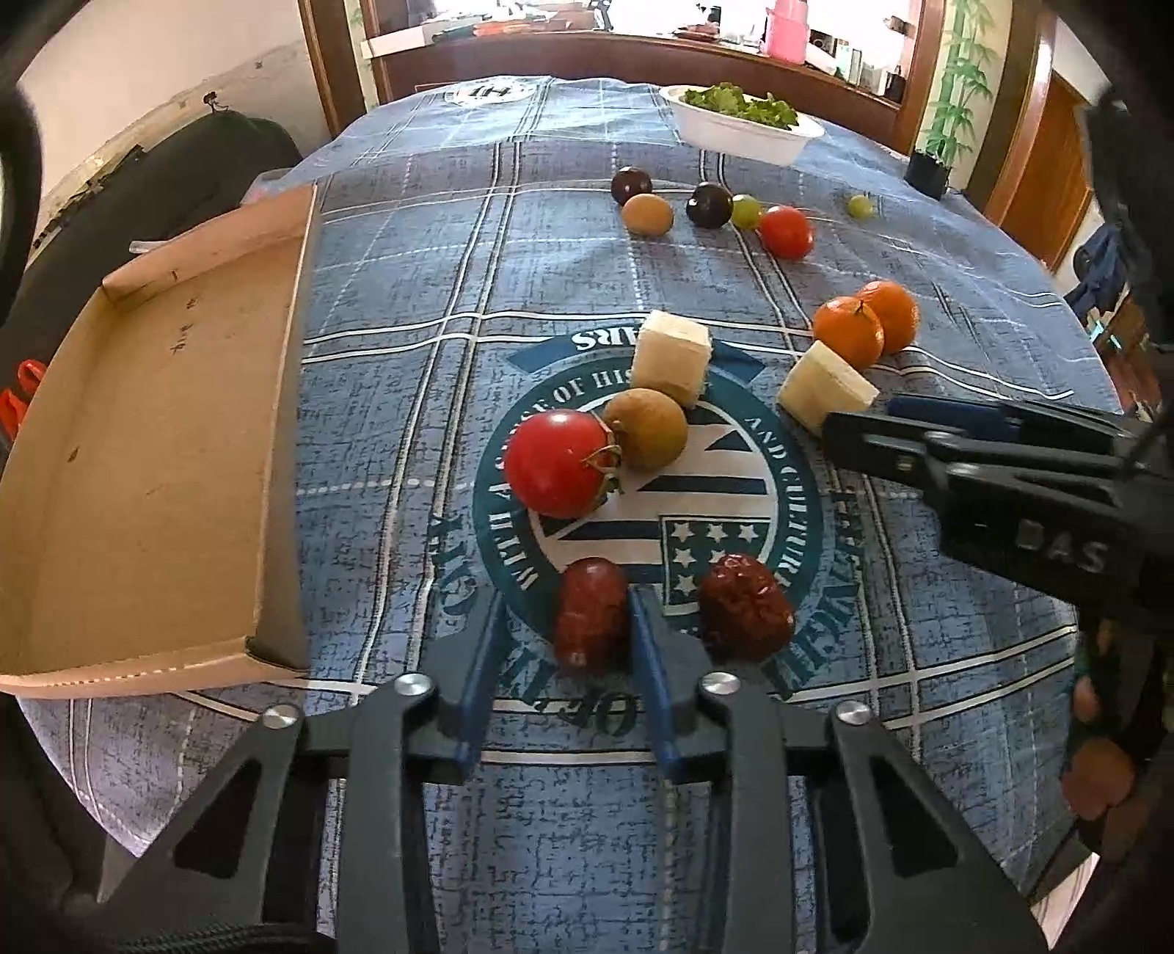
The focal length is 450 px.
From the red tomato located at (560, 461) to the white bowl located at (703, 127): what is the 3D move in camera-relative left/right, up/down and forward/back? Use centimetres.
right 11.5, up 28.6, forward 15.3
Vertical direction only, in the image: which way is the blue plaid cloth located at (483, 286) from the white bowl located at (703, 127), up or down?
down
Direction check: does moving the dark red date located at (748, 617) to the red tomato located at (560, 461) mean going left or right in the image?
left
To reach the blue plaid cloth located at (483, 286), does the dark red date need to go left or right, judging by the image?
left
Okay, so there's the dark red date. Is the blue plaid cloth located at (483, 286) farther from the camera than that, or closer?
farther
